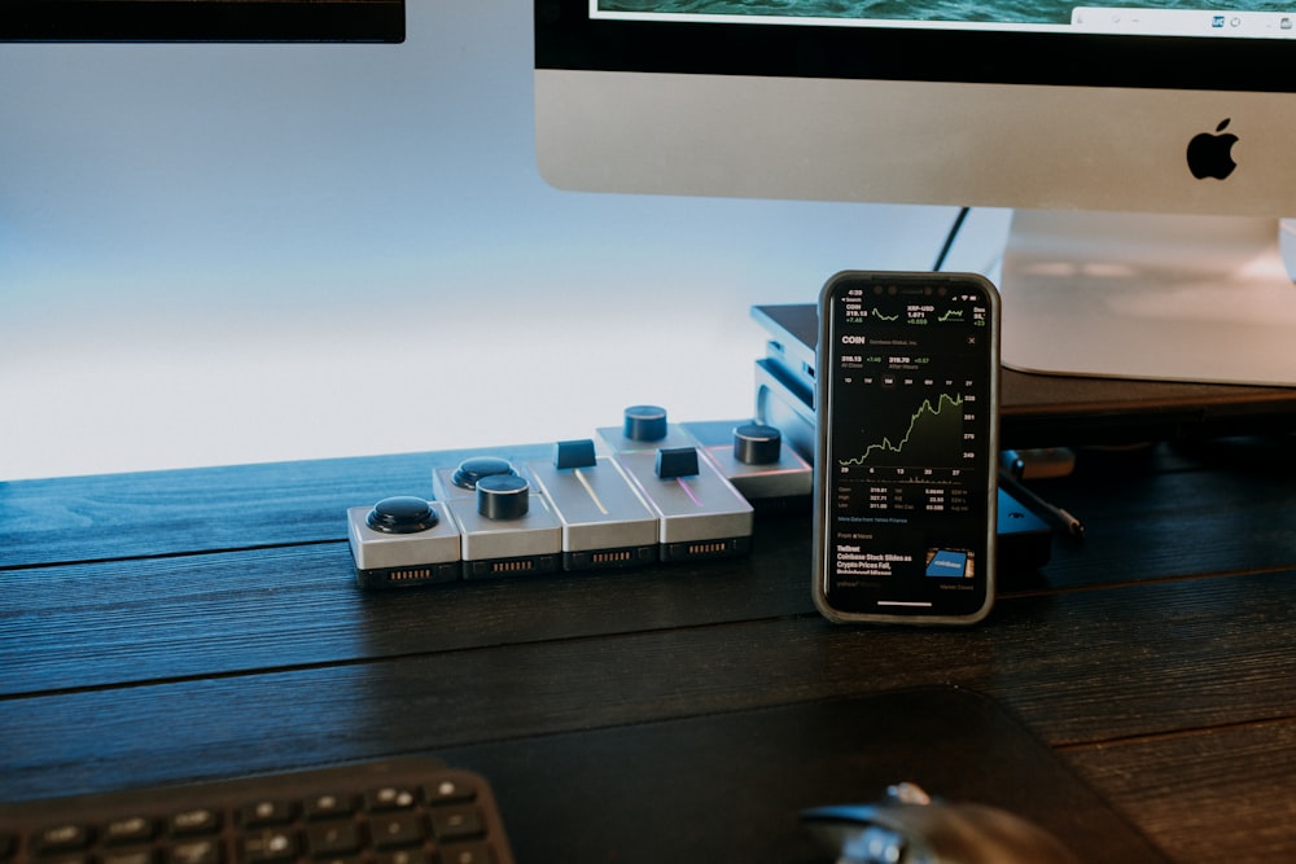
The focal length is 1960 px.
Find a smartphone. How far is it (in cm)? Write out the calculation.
Pixel: (907, 448)
Edges: (902, 622), (910, 275)
Apparent size = sqrt((910 - 902)^2 + (622 - 275)^2) = 347 px
True size ≈ 15.0 cm
Depth = focal length * true size / apparent size = 1960 * 15.0 / 347 = 84.7 cm
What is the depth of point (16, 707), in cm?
76.3
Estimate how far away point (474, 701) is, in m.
0.776
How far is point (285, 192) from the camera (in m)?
1.051
